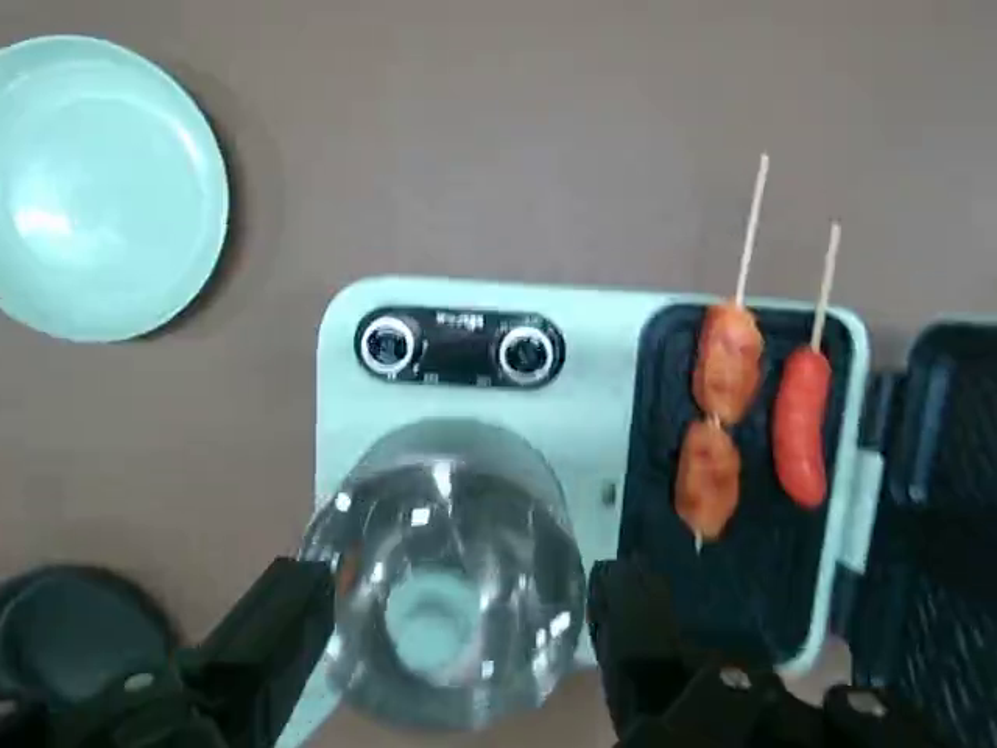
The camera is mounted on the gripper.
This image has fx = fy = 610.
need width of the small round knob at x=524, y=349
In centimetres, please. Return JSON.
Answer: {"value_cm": 3.4}
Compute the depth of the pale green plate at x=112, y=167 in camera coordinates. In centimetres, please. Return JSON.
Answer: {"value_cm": 42.1}
